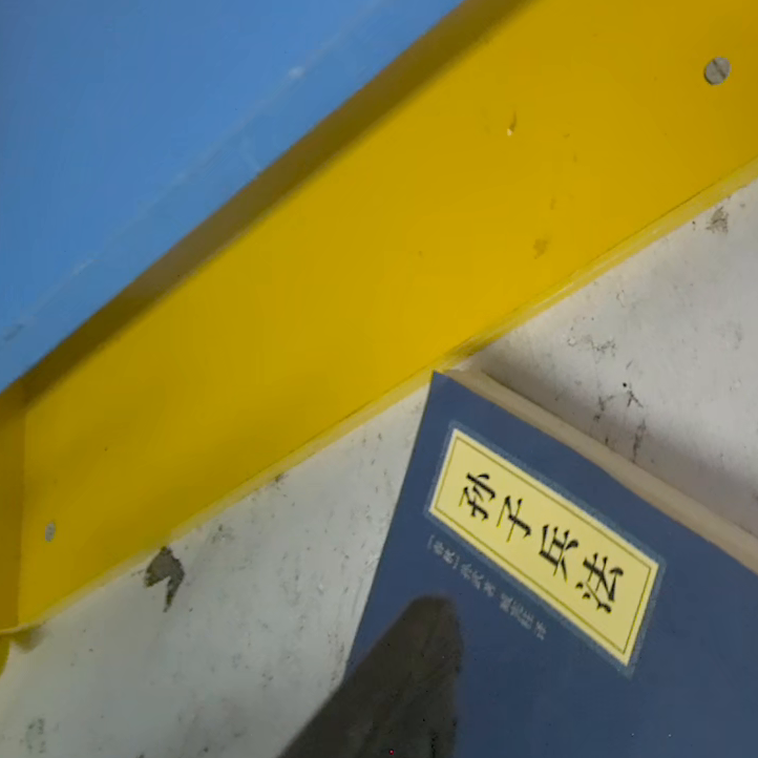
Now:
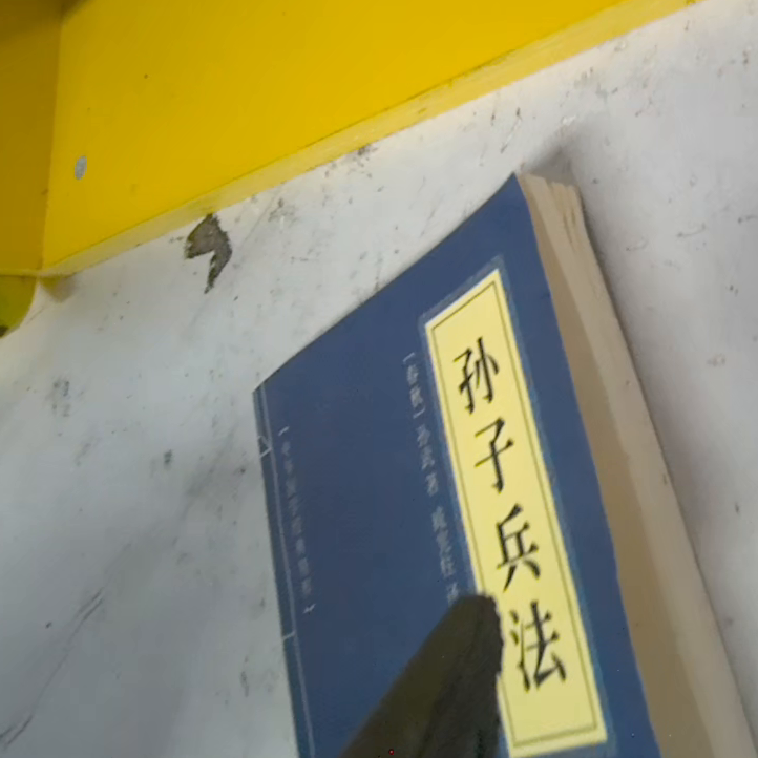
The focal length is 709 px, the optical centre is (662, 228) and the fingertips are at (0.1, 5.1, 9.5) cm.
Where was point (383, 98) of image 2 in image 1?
[299, 437]
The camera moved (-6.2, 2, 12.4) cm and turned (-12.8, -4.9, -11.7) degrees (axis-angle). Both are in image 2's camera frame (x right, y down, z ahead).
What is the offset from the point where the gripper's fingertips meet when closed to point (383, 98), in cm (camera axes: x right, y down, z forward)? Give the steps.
Match in image 1: (299, 437)
Lens distortion: small, but non-square pixels can throw off triangulation
Estimated depth ≈ 21.1 cm
Right of the camera ≈ -8.3 cm
Down from the camera ≈ -3.6 cm
From the fingertips = (right, down, depth) − fingertips = (-8.3, -3.6, 21.1) − (0.1, 5.1, 9.5) = (-8.4, -8.7, 11.6) cm
Is that point where the fingertips would close? no
